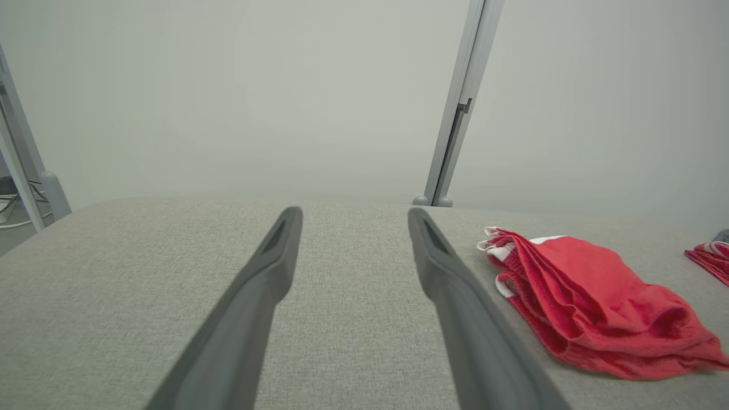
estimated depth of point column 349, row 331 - 22.6 centimeters
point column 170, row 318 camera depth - 22.3 centimeters
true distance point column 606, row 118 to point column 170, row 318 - 94.4 centimeters
